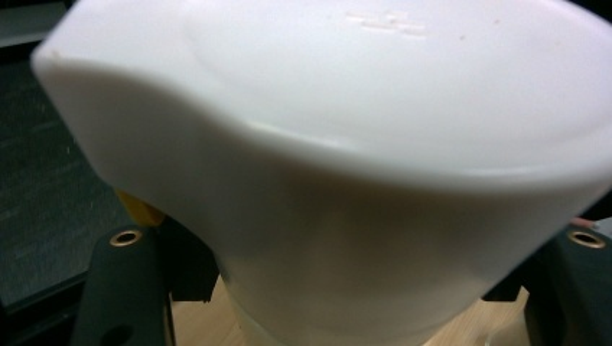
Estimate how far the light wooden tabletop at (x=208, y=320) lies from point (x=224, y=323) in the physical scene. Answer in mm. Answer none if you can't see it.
Around 14 millimetres.
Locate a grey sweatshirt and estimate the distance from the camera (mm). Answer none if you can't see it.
none
